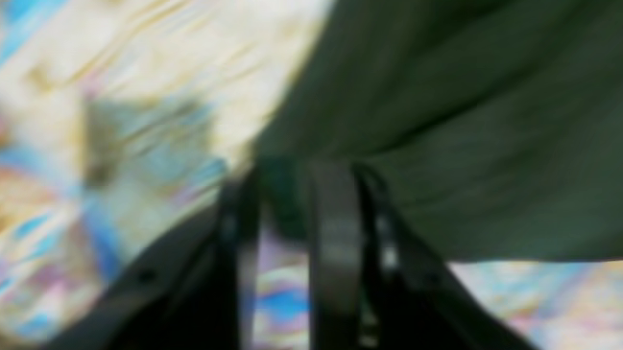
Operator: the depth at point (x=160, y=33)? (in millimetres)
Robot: Its depth is about 160 mm.
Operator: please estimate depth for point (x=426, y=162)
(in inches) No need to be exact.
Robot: Looks like 7 in.
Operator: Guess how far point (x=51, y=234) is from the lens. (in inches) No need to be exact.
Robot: Around 7 in.
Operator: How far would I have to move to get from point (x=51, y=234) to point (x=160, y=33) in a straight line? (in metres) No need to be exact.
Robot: It's about 0.08 m.
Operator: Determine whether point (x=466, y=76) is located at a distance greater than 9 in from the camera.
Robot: No
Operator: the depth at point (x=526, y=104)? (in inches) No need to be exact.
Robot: About 7 in.
